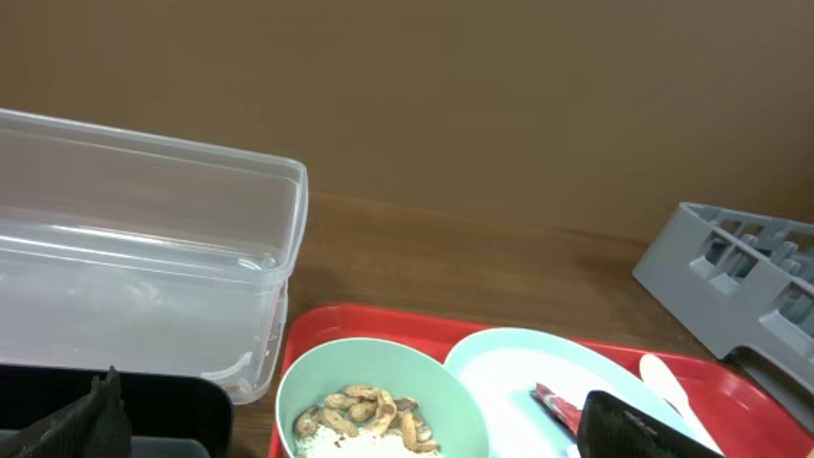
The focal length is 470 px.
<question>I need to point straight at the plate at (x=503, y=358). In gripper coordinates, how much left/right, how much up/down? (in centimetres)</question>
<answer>12cm right and 17cm down</answer>
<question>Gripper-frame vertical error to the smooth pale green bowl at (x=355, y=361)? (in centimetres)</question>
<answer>13cm down</answer>
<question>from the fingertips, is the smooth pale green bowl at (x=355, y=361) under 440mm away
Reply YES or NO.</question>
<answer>YES</answer>
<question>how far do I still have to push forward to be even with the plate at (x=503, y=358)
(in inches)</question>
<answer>9in</answer>
